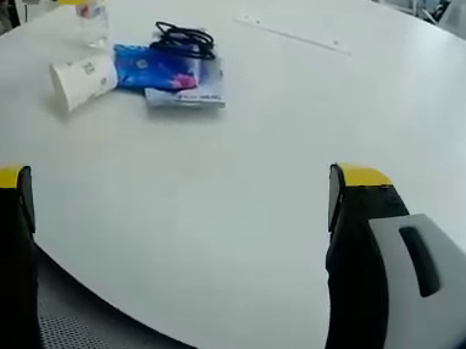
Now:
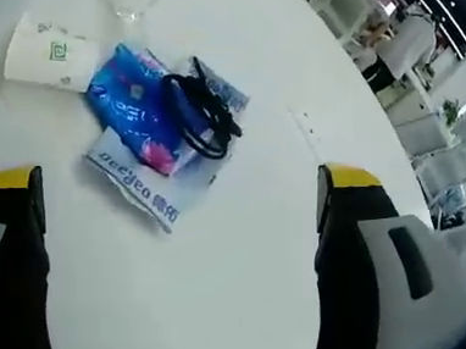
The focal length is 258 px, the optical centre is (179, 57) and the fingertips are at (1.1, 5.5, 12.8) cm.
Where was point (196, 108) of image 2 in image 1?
[180, 41]
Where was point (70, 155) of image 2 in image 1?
[138, 116]
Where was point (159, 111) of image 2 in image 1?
[163, 60]
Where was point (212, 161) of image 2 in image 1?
[211, 62]
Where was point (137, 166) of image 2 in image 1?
[177, 92]
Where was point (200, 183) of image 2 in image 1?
[216, 79]
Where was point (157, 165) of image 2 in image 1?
[186, 84]
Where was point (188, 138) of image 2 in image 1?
[188, 55]
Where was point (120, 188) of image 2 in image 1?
[179, 104]
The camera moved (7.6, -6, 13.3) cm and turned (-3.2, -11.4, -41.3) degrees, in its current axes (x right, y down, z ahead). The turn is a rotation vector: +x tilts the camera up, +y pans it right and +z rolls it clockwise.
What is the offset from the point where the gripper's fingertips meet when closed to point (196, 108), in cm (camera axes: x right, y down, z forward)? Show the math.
In image 1: (180, 41)
Lens distortion: small
Without the rotation = (180, 41) rotated by (3.2, 11.4, 41.3) degrees = (244, 50)
Parallax in y = 50 - 108 = -58 px
Pixels from centre = 50 - 57 = -7 px
Depth = (focal length * move down - pixels from centre * move ahead) / parallax = (258 * (-6) - (-7) * 13.3) / (-58) = (-1548 - (-93.1)) / (-58) = -1454.9 / (-58) = 25.1 cm
Right of the camera = (x - centre x) * depth / focal length = (196 - 179) * 25.1 / 258 = 1.7 cm
Down from the camera = (y - centre y) * depth / focal length = (108 - 57) * 25.1 / 258 = 5.0 cm
From the fingertips = (right, down, depth) - fingertips = (1.7, 5.0, 25.1) - (1.1, 5.5, 12.8) = (0.6, -0.5, 12.3) cm
Is that point where the fingertips would close? no
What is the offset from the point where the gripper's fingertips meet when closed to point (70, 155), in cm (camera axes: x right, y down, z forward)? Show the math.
In image 1: (138, 116)
Lens distortion: too large to triangulate
Depth by eye: about 20.7 cm
Right of the camera: about -10.0 cm
Down from the camera: about 8.9 cm
From the fingertips = (right, down, depth) - fingertips = (-10.0, 8.9, 20.7) - (1.1, 5.5, 12.8) = (-11.1, 3.4, 7.9) cm
Is that point where the fingertips would close? no
